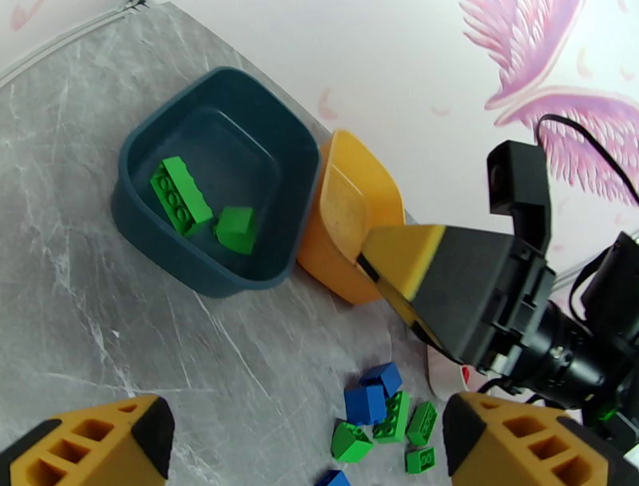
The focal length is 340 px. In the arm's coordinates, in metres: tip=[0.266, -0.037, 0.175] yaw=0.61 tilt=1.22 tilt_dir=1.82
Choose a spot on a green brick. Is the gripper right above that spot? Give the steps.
Green brick: pixel (351, 444)
Going straight down, the gripper lands at: (144, 417)
Gap right in the picture: about 0.194 m
Gap up in the picture: about -0.007 m
Picture right, in the arm's axes = (cos(yaw), sin(yaw)) = (cos(0.61), sin(0.61)) = (0.820, 0.573)
Picture up, in the arm's axes = (-sin(yaw), cos(yaw)) = (-0.573, 0.820)
Move = gap right * picture right + gap up * picture up = 0.194 * (0.820, 0.573) + (-0.007) * (-0.573, 0.820) = (0.163, 0.105) m
Target = tip + move = (0.266, -0.037) + (0.163, 0.105) = (0.429, 0.068) m
Distance to move = sqrt(0.163^2 + 0.105^2) = 0.194 m
Lined up (within 0.02 m)? 0.194 >= 0.02, so no
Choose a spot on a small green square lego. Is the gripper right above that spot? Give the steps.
Small green square lego: pixel (234, 230)
Going straight down, the gripper lands at: (144, 417)
Gap right in the picture: about 0.041 m
Gap up in the picture: about 0.167 m
Picture right, in the arm's axes = (cos(yaw), sin(yaw)) = (cos(0.61), sin(0.61)) = (0.820, 0.573)
Picture up, in the arm's axes = (-sin(yaw), cos(yaw)) = (-0.573, 0.820)
Move = gap right * picture right + gap up * picture up = 0.041 * (0.820, 0.573) + 0.167 * (-0.573, 0.820) = (-0.062, 0.160) m
Target = tip + move = (0.266, -0.037) + (-0.062, 0.160) = (0.204, 0.123) m
Distance to move = sqrt((-0.062)^2 + 0.160^2) = 0.172 m
Lined up (within 0.02 m)? 0.172 >= 0.02, so no
